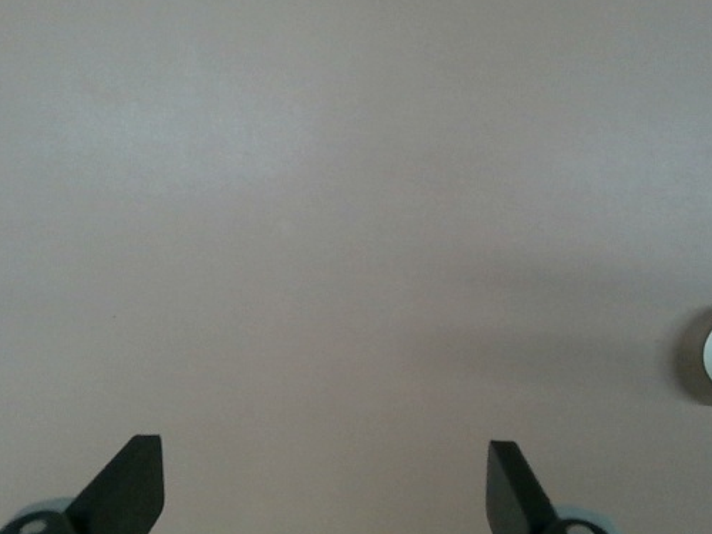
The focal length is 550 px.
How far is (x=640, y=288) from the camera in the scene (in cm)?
62.2

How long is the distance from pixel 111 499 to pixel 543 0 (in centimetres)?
63.3

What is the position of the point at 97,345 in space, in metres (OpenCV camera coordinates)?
(-0.301, 0.091, 0.642)

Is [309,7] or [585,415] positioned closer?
[309,7]

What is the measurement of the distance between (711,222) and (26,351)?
0.80m

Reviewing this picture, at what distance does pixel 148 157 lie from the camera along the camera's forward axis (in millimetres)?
618

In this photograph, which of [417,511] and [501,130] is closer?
[501,130]

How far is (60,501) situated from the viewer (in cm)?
66.6

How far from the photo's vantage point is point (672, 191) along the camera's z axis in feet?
2.00

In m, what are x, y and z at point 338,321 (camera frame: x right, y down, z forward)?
(-0.020, 0.062, 0.632)

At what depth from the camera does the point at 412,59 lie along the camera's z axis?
1.971ft

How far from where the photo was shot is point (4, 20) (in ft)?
1.99

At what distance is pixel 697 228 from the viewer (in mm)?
613

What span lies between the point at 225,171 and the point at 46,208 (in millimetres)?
211

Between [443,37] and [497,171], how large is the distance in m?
0.16

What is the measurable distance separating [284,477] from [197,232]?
0.998 feet

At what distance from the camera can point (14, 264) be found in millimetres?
635

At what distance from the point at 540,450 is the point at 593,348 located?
0.14 meters

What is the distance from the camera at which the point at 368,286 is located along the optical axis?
628 mm

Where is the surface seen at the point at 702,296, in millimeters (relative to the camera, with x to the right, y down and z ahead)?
(395, 34, 621)

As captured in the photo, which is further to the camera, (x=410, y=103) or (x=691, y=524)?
(x=691, y=524)
